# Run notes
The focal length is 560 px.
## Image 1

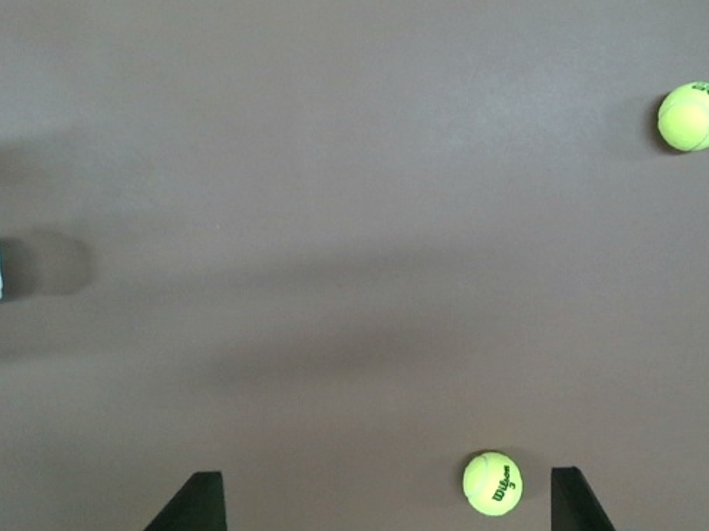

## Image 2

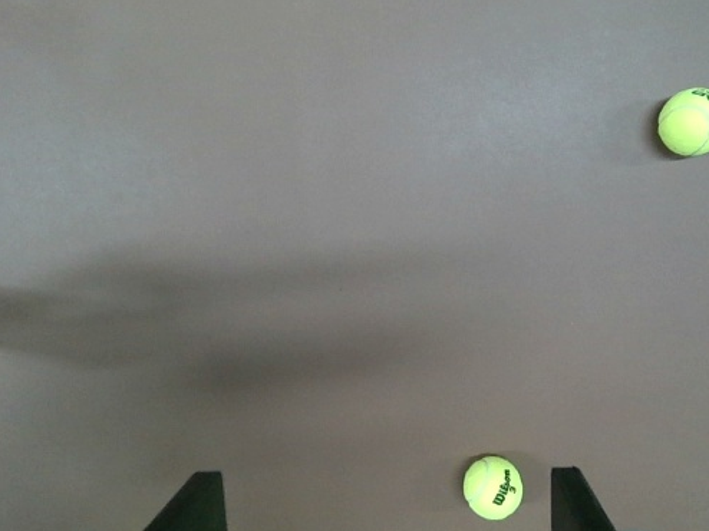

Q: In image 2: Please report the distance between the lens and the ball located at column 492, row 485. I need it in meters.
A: 0.620 m
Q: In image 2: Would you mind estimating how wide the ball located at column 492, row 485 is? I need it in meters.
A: 0.068 m
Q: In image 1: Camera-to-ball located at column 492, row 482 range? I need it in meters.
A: 0.619 m
